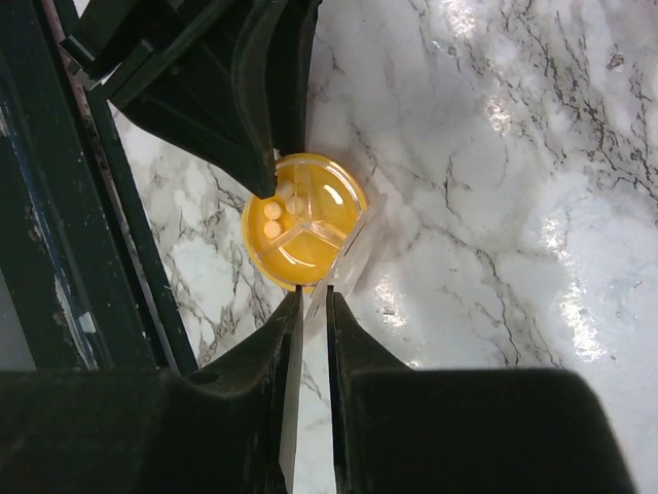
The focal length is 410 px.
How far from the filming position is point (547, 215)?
0.624 ft

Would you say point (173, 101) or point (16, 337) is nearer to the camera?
point (173, 101)

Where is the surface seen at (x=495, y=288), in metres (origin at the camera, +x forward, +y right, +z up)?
(0.202, 0.082, -0.020)

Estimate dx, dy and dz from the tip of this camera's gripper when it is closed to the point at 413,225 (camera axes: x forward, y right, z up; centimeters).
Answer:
(6.3, 4.9, 3.2)

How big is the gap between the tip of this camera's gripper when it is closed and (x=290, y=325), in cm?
3.9

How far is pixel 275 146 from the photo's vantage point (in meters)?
0.220

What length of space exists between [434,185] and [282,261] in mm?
93

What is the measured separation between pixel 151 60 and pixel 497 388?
0.487ft

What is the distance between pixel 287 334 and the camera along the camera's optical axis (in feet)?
0.336

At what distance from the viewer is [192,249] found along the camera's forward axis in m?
0.263

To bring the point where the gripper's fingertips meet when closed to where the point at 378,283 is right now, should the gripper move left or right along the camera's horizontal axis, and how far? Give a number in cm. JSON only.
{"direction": "right", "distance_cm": 3.2}

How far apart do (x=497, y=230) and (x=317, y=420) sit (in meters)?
0.153

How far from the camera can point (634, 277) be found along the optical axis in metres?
0.181

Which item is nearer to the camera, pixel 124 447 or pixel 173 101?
pixel 124 447

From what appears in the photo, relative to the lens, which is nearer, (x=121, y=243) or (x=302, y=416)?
(x=302, y=416)

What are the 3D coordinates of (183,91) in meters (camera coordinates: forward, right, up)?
(0.160, -0.059, 0.063)

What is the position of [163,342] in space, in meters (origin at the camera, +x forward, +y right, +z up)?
(0.287, -0.120, -0.066)

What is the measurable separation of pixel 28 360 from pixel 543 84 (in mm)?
414

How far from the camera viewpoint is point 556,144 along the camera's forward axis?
0.185 metres

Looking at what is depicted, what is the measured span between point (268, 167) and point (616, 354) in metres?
0.184

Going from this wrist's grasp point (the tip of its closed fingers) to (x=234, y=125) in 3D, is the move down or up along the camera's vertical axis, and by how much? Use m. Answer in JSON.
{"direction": "up", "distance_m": 0.071}

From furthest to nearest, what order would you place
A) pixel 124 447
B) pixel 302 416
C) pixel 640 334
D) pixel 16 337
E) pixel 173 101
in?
1. pixel 16 337
2. pixel 302 416
3. pixel 640 334
4. pixel 173 101
5. pixel 124 447

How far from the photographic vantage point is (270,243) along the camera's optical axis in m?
0.229

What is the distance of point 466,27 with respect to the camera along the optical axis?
7.58 inches

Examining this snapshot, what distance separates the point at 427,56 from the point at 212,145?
0.375 feet

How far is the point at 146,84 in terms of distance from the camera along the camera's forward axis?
0.146 m

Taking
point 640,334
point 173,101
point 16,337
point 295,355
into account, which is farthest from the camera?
point 16,337
